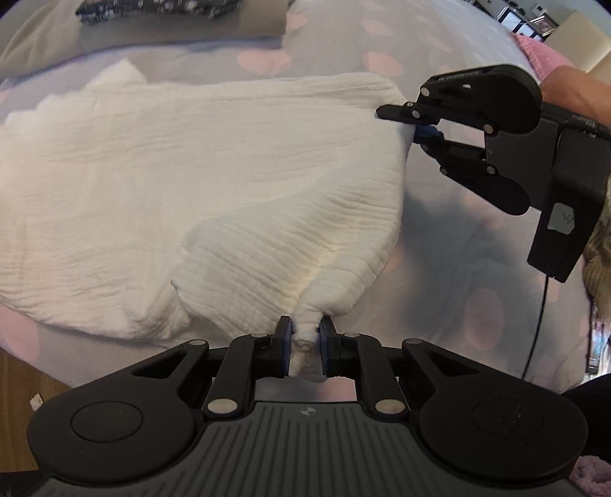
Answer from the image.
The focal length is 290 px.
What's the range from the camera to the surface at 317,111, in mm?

231

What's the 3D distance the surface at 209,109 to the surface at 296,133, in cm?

9.1

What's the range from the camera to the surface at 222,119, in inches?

9.2

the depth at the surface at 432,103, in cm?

15.3

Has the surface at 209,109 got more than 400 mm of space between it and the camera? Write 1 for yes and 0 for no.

0

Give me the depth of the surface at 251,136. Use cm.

23.2

